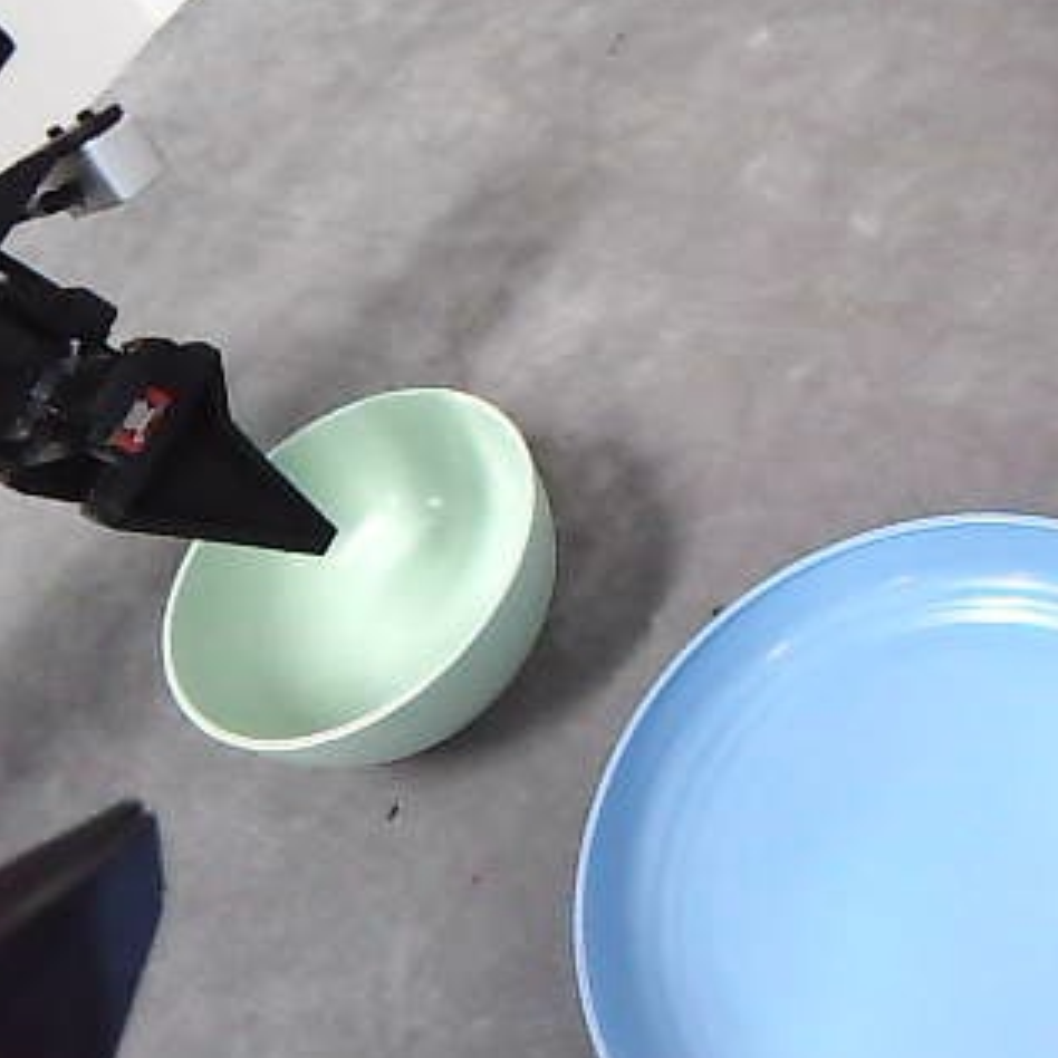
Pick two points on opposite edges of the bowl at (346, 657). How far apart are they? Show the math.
True span: about 13.3 cm
Edges: (240, 748), (509, 423)
Apparent span = sqrt((509 - 240)^2 + (748 - 423)^2) = 422 px
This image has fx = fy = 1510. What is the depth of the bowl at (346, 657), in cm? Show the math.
Depth = focal length * true span / apparent span = 1510 * 13.3 / 422 = 47.6 cm
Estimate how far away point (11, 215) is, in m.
0.456
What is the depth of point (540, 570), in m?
0.474
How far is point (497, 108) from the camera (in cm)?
69.8
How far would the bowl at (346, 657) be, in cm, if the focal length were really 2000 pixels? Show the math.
Depth = focal length * true span / apparent span = 2000 * 13.3 / 422 = 63.0 cm
